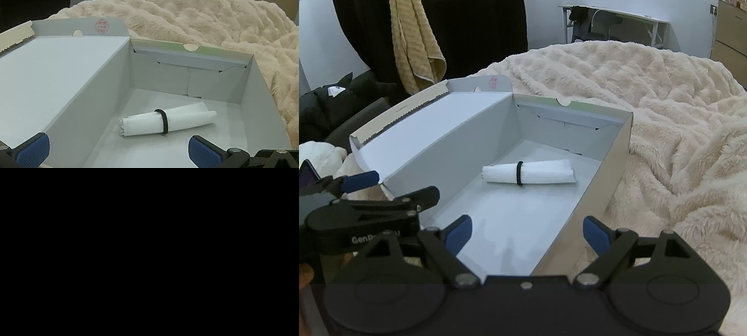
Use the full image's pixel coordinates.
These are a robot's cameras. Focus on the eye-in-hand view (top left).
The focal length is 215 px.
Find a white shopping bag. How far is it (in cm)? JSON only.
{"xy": [190, 118], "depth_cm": 35.3}
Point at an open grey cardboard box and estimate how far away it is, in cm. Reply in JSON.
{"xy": [265, 88], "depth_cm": 28.4}
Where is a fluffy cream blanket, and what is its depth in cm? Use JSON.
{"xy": [225, 26], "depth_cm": 73.8}
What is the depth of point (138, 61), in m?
0.455
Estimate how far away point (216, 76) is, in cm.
41.0
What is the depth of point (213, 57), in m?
0.394
